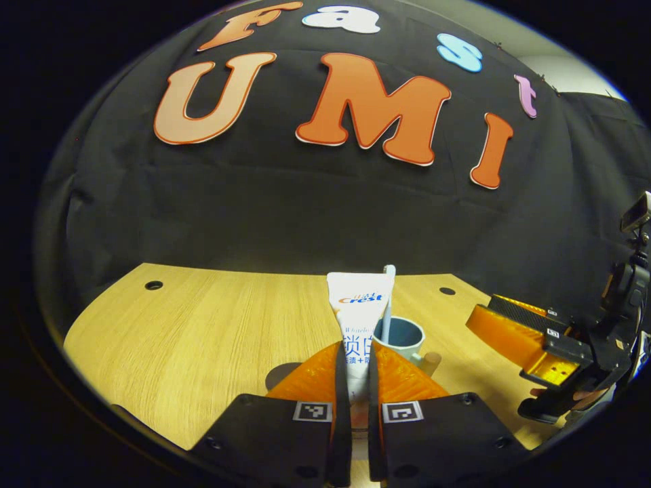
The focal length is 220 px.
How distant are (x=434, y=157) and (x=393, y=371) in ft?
2.093

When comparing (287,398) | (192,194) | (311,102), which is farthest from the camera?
(192,194)

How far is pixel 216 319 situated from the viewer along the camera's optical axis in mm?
442

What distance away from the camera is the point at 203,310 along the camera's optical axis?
0.459 meters

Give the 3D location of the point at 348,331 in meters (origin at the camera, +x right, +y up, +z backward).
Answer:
(0.012, -0.060, -0.120)

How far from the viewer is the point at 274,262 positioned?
664mm

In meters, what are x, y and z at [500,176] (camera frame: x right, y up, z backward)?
(0.635, 0.294, -0.557)

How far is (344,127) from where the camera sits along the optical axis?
0.472 metres

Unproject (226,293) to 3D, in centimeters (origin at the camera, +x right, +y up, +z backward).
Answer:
(-28.5, -15.4, -54.7)

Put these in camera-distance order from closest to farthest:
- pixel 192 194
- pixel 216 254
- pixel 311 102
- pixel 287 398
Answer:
pixel 287 398 < pixel 311 102 < pixel 192 194 < pixel 216 254

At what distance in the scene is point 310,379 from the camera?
0.280ft

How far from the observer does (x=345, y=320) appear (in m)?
0.125

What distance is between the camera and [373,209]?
1.988ft

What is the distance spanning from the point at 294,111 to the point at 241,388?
0.684 m

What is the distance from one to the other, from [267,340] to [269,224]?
35.3 cm

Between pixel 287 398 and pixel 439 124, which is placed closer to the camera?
pixel 287 398

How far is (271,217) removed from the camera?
1.936ft

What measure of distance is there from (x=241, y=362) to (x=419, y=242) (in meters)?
0.655

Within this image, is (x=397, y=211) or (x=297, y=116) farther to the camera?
(x=397, y=211)

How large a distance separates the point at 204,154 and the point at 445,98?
71.4 cm

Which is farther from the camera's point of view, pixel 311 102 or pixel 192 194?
pixel 192 194

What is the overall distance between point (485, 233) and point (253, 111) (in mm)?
931

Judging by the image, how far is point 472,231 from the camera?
674 millimetres
